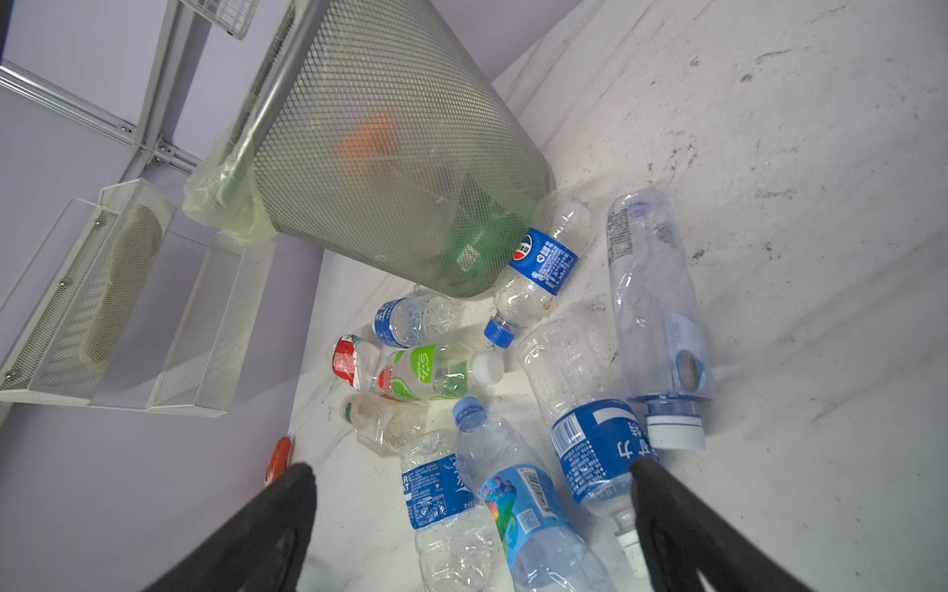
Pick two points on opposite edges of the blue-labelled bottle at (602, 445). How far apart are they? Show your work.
Physical span ≈ 6.0 cm
Edge pixels: (560, 464), (642, 429)
Span in the image = √((642 − 560)² + (464 − 429)²) = 89 px
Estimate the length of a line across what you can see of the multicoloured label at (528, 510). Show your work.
Physical span ≈ 4.9 cm
Edge pixels: (495, 524), (558, 499)
Span in the image = √((558 − 495)² + (524 − 499)²) = 68 px
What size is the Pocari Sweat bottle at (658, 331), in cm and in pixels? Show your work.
Physical span ≈ 17.9 cm
Edge pixels: (631, 193), (682, 448)
Span in the image = √((682 − 631)² + (448 − 193)²) = 260 px
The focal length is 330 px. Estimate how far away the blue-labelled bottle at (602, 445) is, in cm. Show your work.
Depth = focal length × physical span ÷ span in the image = 330 × 6.0 ÷ 89 = 22.2 cm
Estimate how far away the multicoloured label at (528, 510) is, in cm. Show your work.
Depth = focal length × physical span ÷ span in the image = 330 × 4.9 ÷ 68 = 23.8 cm
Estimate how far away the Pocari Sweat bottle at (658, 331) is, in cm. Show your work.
Depth = focal length × physical span ÷ span in the image = 330 × 17.9 ÷ 260 = 22.7 cm
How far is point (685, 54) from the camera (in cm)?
33.5
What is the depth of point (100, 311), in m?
0.479
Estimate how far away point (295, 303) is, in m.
0.813
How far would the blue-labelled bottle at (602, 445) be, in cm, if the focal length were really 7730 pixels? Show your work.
Depth = focal length × physical span ÷ span in the image = 7730 × 6.0 ÷ 89 = 521.1 cm
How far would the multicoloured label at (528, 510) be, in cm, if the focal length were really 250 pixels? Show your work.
Depth = focal length × physical span ÷ span in the image = 250 × 4.9 ÷ 68 = 18.0 cm
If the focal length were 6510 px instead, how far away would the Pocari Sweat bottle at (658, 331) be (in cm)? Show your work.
Depth = focal length × physical span ÷ span in the image = 6510 × 17.9 ÷ 260 = 448.2 cm
